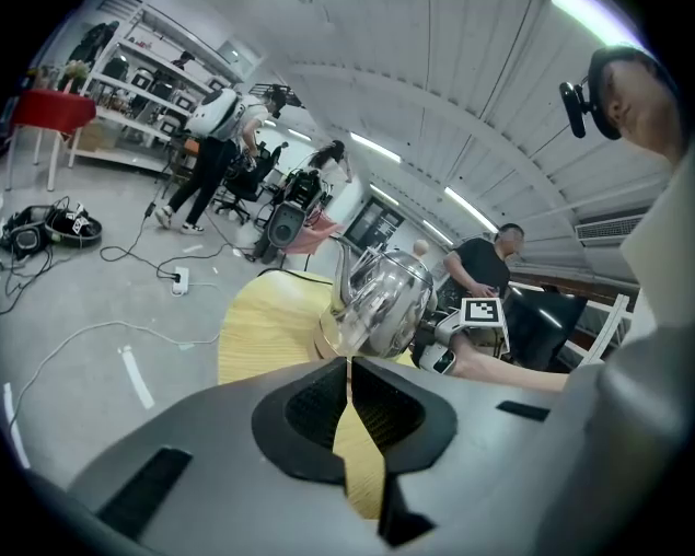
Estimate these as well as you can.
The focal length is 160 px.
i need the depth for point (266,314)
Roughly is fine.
1 foot
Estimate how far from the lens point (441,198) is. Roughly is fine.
12 feet
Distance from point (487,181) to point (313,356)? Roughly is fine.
11 feet
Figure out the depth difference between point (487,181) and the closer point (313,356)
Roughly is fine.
6 feet
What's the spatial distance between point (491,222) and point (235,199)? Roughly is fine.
14 feet
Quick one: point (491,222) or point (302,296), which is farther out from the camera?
point (491,222)
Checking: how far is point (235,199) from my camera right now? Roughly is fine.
7 feet
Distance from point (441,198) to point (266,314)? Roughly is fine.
15 feet
